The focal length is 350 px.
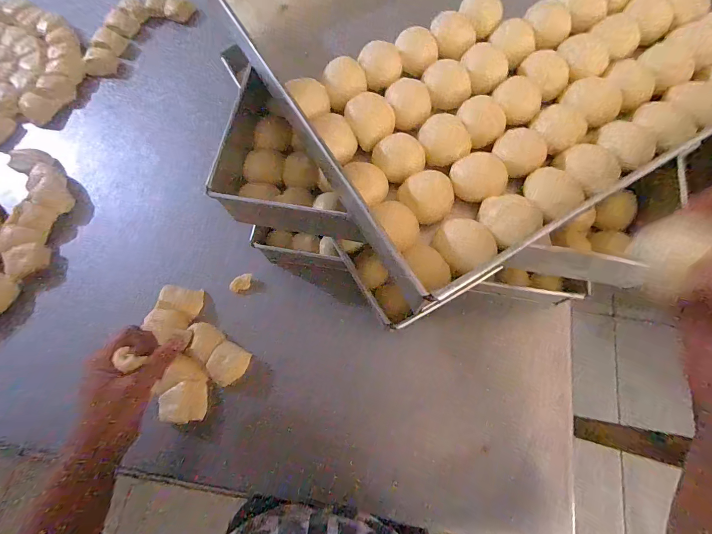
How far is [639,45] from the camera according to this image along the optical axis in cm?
32.8

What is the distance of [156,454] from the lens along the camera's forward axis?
1.340 ft

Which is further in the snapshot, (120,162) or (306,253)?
(120,162)

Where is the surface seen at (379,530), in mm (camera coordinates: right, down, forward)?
(26, 287, 382)

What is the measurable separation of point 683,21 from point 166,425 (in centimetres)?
68.4

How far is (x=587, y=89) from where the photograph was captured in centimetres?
31.2

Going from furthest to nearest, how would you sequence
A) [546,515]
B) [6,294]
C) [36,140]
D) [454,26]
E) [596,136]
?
[36,140]
[6,294]
[546,515]
[454,26]
[596,136]

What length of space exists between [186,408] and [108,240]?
280 mm

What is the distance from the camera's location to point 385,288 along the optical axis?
0.395 metres

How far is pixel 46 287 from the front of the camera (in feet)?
1.660

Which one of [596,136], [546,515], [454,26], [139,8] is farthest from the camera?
[139,8]

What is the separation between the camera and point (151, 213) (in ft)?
1.732

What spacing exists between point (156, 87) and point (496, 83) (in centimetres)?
56.3

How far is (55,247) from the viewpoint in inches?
20.18

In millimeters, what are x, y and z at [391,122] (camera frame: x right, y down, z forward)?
(31, -126, 306)

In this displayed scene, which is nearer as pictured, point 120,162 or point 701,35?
point 701,35

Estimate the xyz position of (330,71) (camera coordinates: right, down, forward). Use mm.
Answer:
(-23, -175, 314)

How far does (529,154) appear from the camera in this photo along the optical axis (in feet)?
0.958

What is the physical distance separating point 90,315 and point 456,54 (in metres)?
0.585

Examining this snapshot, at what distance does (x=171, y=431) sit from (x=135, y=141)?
450 mm

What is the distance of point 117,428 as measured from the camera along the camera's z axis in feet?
1.073

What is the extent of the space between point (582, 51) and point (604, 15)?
0.056 m

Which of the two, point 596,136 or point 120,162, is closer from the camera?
point 596,136
